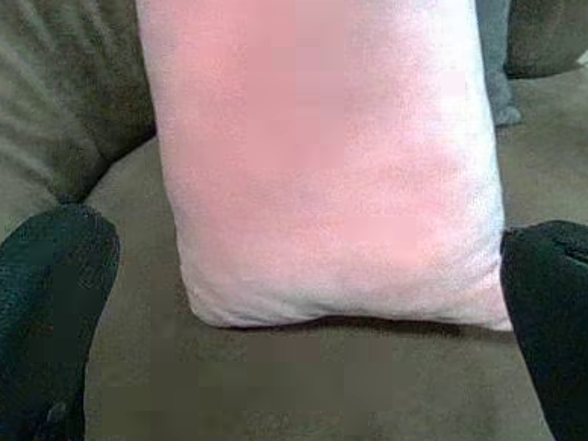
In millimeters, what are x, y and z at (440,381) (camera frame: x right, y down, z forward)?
(118, 130, 517)

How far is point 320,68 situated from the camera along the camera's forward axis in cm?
42.1

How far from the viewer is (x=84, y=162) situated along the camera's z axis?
684 millimetres

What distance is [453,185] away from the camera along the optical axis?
44.2 centimetres

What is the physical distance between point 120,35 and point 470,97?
39.6cm

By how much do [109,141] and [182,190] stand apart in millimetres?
270

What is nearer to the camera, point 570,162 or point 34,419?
point 34,419

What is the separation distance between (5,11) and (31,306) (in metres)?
0.605

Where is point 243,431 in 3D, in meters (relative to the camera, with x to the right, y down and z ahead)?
(-0.041, 0.170, 0.506)

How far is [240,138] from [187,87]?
55 millimetres

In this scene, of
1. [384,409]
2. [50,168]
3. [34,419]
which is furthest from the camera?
[50,168]

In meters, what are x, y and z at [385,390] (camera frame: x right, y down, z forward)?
(0.074, 0.137, 0.515)

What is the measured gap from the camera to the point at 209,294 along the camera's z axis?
0.524 metres

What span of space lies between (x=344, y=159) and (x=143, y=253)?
0.275 meters

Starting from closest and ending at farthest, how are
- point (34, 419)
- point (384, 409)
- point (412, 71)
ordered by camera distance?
point (34, 419) → point (412, 71) → point (384, 409)

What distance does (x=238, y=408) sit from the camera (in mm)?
514

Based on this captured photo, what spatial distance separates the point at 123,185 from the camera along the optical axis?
0.700 meters

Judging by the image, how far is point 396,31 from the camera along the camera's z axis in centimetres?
41.1

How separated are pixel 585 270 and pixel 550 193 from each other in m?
0.577

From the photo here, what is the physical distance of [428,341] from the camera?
53.3 cm

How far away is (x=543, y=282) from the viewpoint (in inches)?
3.55

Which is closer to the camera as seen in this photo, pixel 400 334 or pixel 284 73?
pixel 284 73
